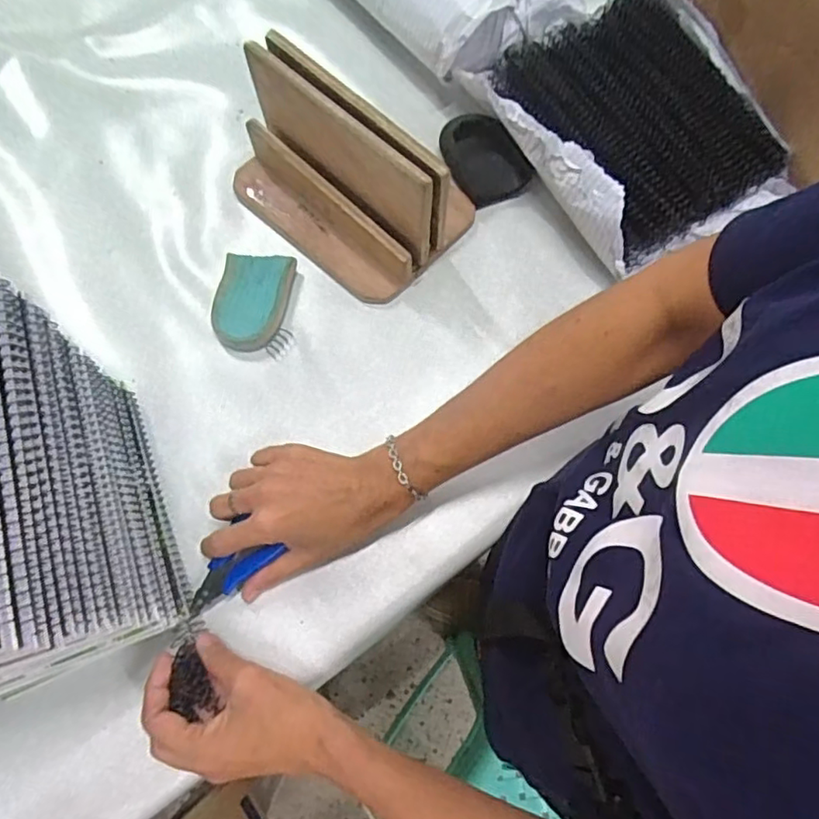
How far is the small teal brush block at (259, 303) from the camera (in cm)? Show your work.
Opposite edges: (252, 255), (252, 353)
Real size ≈ 8.7 cm
Apparent size = 353 - 255 = 98 px
Focal length ≈ 600 px
Depth = focal length × real size / apparent size = 600 × 8.7 / 98 = 53.3 cm
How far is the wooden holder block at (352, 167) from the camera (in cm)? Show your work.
Opposite edges: (243, 46), (467, 231)
Real size ≈ 25.0 cm
Apparent size = √((467 - 243)² + (231 - 46)²) = 291 px
Depth = focal length × real size / apparent size = 600 × 25.0 / 291 = 51.5 cm
